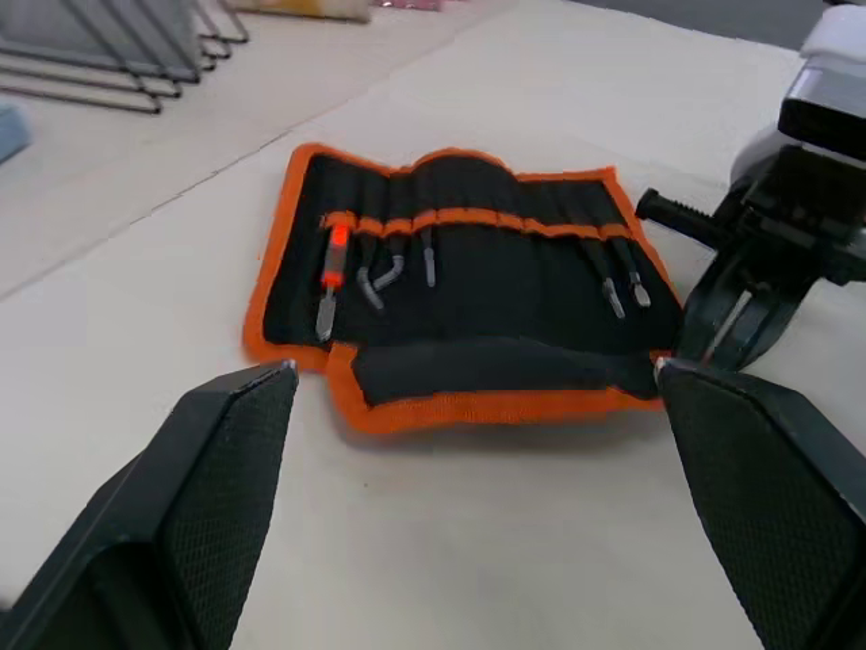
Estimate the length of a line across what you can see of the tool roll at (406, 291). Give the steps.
Physical span: about 19.3 cm
Endpoints: (256, 287), (677, 299)
Span in the image = sqrt((677 - 256)^2 + (299 - 287)^2) = 421 px
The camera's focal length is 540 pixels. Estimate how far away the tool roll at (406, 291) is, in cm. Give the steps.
Distance from the camera = focal length * physical span / span in the image = 540 * 19.3 / 421 = 24.8 cm
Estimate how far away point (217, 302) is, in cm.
22.9
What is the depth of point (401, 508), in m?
0.168
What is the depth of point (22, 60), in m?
0.389
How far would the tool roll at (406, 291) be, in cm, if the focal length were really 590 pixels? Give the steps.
Distance from the camera = focal length * physical span / span in the image = 590 * 19.3 / 421 = 27.0 cm
